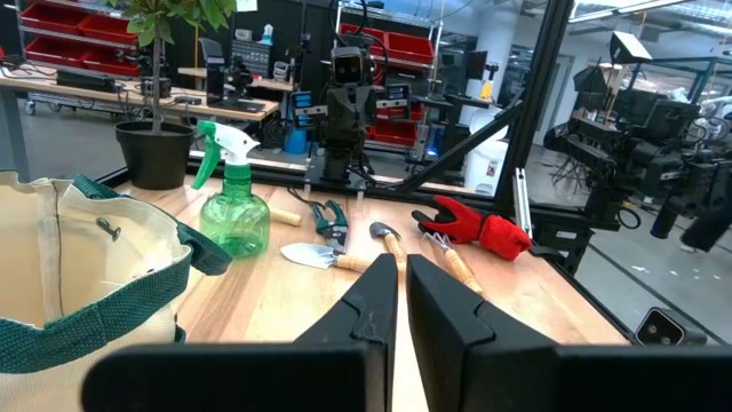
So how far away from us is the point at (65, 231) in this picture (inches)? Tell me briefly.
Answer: From where the picture was taken, the point at (65, 231) is about 10.1 in away.
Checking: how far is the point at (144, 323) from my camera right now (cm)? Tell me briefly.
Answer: From the lens, the point at (144, 323) is about 16.2 cm away.
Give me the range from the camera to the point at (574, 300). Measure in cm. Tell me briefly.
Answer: Seen from the camera, the point at (574, 300) lies at a depth of 50.7 cm.
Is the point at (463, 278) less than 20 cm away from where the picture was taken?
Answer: no
